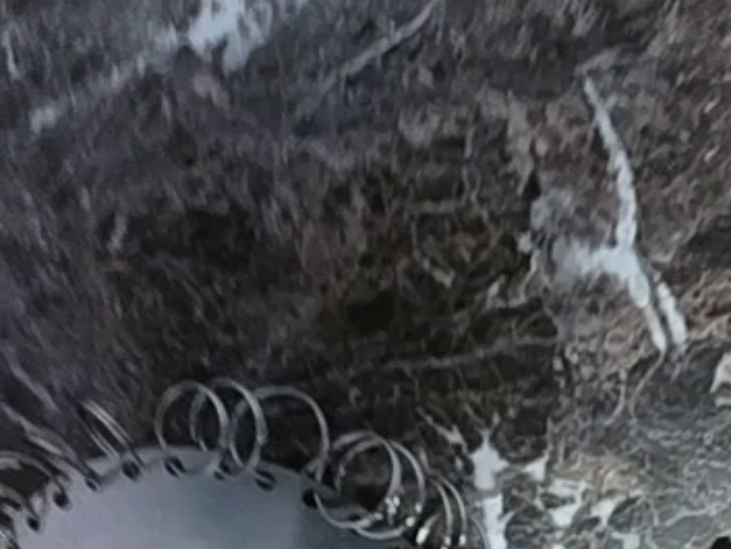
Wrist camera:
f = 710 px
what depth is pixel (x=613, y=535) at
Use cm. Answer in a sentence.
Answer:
The picture puts pixel (x=613, y=535) at a depth of 15.8 cm.
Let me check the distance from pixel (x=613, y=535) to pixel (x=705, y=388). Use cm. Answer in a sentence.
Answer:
Pixel (x=613, y=535) and pixel (x=705, y=388) are 4.3 cm apart.
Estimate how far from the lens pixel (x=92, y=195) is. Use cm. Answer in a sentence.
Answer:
From where the picture was taken, pixel (x=92, y=195) is about 17.4 cm away.
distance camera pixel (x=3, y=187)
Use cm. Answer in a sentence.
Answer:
Judging by eye, pixel (x=3, y=187) is 17.7 cm from the camera.
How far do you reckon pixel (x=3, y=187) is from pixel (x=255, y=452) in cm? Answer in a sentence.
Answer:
The real-world distance between pixel (x=3, y=187) and pixel (x=255, y=452) is approximately 9.8 cm.
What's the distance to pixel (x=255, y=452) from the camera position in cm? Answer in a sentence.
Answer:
From where the picture was taken, pixel (x=255, y=452) is about 16.6 cm away.
